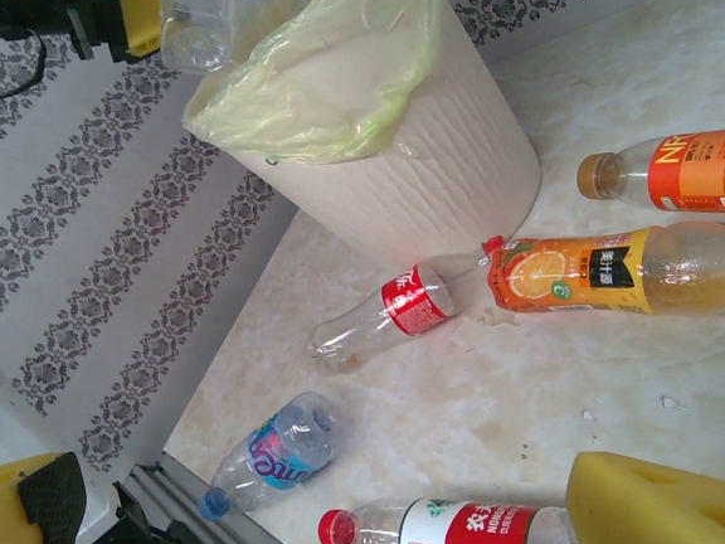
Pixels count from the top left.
### From the camera's view, which side of the orange-label bottle at [546, 275] should you push, left or right, to slide it away from the gold-labelled bottle at [676, 171]?
right

### With y measured downward from the top of the image, whose center has the higher y number, the gold-labelled bottle at [676, 171] or the orange-juice bottle at [651, 271]?
the orange-juice bottle

### Suppose the gold-labelled bottle at [676, 171] leans over sideways onto the orange-label bottle at [546, 275]. Which side of the gold-labelled bottle at [676, 171] should be propped, left or right, camera's view?
left

